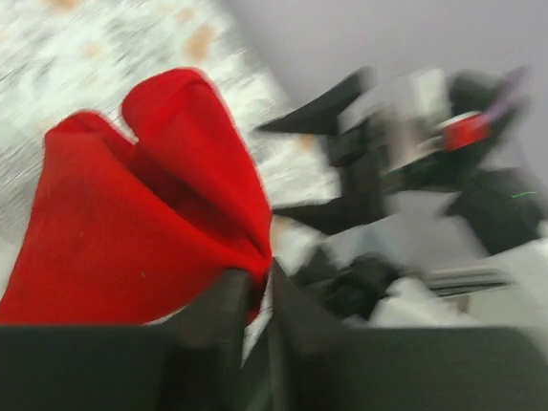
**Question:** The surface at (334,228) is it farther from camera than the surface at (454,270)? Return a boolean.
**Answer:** False

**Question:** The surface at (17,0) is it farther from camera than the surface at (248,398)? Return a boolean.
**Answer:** False

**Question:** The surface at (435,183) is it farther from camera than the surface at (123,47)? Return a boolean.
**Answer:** False

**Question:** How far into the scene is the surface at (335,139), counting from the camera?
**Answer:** 398 millimetres.

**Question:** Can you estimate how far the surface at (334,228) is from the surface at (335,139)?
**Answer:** 97 millimetres.

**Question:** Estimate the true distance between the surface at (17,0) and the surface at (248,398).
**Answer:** 516 millimetres.

